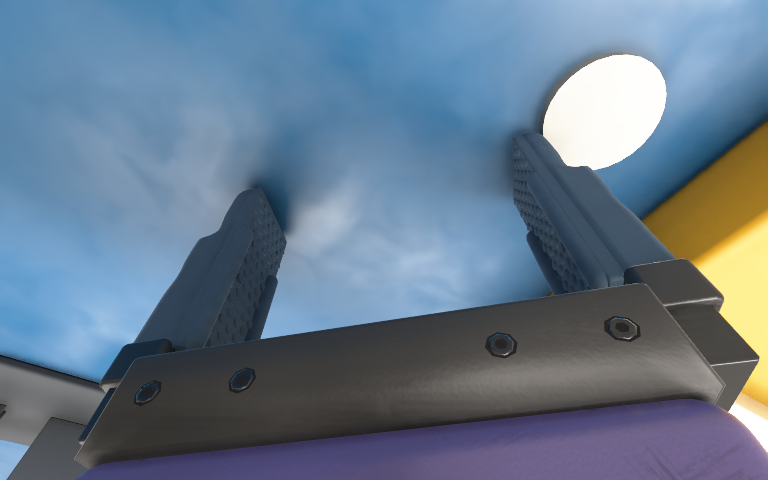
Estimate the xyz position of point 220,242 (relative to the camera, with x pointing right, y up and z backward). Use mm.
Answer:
(-51, -1, -122)

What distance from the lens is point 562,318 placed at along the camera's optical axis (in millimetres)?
61

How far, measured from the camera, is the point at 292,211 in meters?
0.160

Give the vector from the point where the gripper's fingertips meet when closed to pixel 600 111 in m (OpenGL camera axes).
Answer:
(0.072, 0.026, 0.021)

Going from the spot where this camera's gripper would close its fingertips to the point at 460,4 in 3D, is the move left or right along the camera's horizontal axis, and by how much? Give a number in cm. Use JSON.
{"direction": "right", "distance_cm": 2.1}

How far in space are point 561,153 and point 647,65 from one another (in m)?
0.035

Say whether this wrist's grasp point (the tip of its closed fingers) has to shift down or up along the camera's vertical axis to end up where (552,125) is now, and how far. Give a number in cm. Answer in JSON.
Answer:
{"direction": "up", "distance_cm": 2.2}

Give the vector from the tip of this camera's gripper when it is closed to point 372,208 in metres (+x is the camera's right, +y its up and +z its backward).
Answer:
(-0.007, -0.005, -0.007)

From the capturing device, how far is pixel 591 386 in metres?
0.052

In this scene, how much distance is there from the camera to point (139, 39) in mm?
122

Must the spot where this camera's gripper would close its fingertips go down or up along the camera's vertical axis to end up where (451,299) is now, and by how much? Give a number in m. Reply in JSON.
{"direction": "down", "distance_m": 0.048}

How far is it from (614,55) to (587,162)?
0.037m

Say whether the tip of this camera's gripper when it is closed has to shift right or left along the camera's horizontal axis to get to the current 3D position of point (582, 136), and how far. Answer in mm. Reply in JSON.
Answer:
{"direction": "right", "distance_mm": 68}

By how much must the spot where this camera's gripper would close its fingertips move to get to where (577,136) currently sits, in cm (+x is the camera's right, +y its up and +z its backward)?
(6.6, 1.9, 1.6)

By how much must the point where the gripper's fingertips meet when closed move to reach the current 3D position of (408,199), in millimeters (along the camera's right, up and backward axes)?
(8, -2, -5)

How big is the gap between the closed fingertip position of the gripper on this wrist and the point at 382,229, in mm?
19

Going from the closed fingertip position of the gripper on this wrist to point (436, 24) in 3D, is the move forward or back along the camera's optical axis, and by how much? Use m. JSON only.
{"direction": "back", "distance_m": 0.033}

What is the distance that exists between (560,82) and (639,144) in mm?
39

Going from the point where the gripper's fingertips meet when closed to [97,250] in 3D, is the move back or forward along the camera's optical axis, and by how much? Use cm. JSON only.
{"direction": "forward", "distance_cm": 2.0}

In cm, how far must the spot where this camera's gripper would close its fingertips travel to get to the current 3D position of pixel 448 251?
4.1
